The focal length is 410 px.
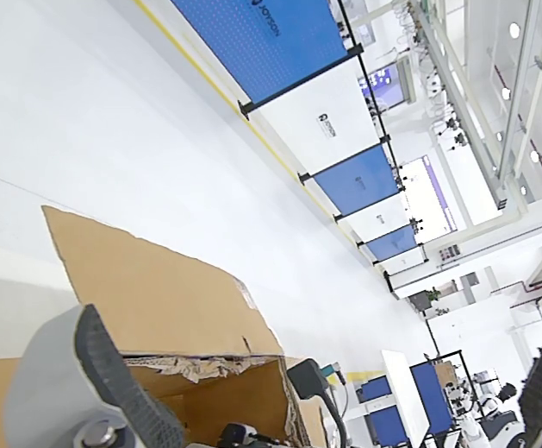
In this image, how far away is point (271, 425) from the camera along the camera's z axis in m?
0.50

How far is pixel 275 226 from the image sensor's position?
142.12 inches

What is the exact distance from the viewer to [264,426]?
0.50 metres

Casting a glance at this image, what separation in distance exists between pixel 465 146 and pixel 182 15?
17.328 feet

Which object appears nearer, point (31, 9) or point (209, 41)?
point (31, 9)

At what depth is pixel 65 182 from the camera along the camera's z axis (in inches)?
62.34

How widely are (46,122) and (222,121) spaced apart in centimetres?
198.3

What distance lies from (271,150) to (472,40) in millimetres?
4769

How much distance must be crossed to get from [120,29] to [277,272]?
1723 mm

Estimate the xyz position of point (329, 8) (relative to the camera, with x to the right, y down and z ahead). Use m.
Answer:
(0.453, -1.608, 3.445)

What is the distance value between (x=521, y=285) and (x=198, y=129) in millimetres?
7188

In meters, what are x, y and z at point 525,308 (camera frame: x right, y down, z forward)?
(5.028, 1.565, 7.415)

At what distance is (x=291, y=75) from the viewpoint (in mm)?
3915

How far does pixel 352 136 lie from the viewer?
15.946 ft

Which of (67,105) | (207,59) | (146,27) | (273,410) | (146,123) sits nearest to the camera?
(273,410)

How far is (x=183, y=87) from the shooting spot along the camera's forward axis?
310.1 centimetres

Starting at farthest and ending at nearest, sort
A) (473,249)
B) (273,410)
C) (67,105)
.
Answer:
(473,249) → (67,105) → (273,410)

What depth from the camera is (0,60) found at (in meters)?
1.60

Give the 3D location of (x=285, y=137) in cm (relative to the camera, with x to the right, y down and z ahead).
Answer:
(16.6, -88.9, 465.7)

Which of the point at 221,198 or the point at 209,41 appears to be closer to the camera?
the point at 221,198

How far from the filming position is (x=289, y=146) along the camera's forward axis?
15.692ft

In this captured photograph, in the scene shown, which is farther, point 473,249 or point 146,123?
point 473,249

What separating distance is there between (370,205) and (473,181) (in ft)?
7.45
